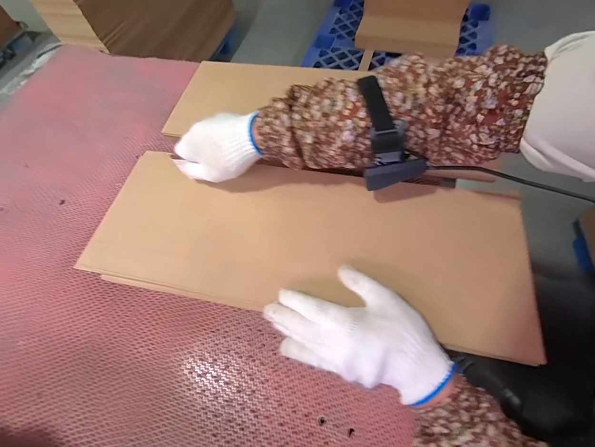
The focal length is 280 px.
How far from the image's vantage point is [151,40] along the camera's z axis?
3.834 ft

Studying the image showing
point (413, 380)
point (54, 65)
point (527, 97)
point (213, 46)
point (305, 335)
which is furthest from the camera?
point (213, 46)

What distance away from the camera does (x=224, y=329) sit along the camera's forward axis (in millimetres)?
341

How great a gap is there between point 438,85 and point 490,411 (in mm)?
288

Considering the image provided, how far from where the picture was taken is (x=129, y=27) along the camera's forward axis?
102.8 centimetres

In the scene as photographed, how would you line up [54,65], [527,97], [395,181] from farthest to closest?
[54,65] → [395,181] → [527,97]

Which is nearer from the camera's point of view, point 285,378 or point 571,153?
point 571,153

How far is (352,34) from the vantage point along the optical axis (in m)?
1.55

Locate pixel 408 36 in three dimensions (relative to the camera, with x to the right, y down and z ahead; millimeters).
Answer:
(564, -948, 1401)

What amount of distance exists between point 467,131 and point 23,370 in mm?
566

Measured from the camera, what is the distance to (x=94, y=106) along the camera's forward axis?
543mm

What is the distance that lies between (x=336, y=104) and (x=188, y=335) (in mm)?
322

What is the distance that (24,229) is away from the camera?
0.42 m

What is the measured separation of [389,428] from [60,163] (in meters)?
0.64

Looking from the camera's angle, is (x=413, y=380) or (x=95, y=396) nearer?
(x=413, y=380)

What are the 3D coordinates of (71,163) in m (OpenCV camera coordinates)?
(-0.399, -0.105, 0.487)

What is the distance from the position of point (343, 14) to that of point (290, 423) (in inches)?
76.81

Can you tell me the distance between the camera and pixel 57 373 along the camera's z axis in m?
0.33

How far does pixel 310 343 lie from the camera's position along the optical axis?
0.30 meters

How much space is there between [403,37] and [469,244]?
1480 millimetres

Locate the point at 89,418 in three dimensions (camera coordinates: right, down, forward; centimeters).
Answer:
(-22.9, 21.4, 30.4)

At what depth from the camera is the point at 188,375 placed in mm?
322

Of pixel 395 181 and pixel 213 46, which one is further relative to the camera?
pixel 213 46
